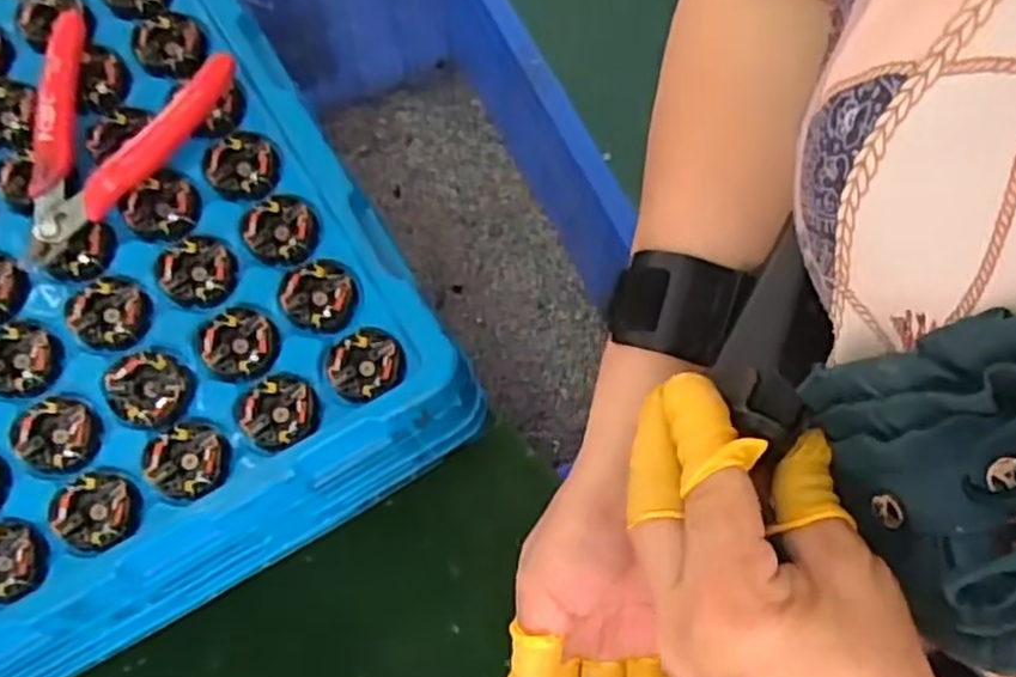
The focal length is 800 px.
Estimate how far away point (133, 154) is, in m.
0.346
